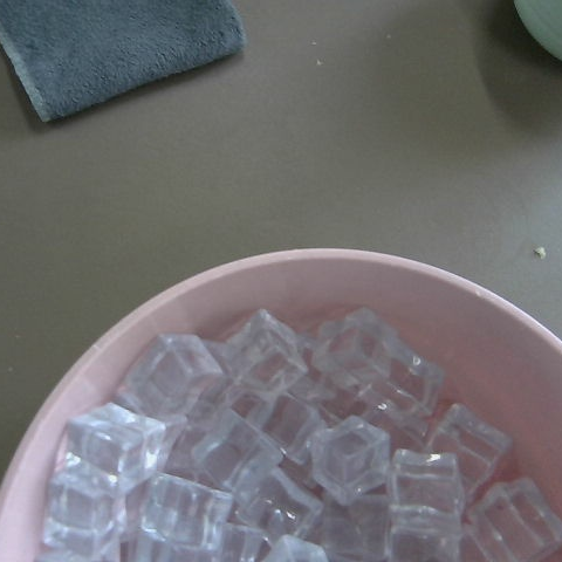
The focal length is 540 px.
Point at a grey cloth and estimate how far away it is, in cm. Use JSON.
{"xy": [79, 53], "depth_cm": 28.9}
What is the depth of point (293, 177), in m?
0.29
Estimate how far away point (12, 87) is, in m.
0.30
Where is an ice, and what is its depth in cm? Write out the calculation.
Position in the image: (349, 451)
Endpoints: (315, 478), (387, 435)
Size in the image = sqrt((387 - 315)**2 + (478 - 435)**2) = 84 px
Real size ~ 3.1 cm
Depth = focal length * real size / size in the image = 540 * 3.1 / 84 = 19.9 cm
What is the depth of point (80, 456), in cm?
17.2
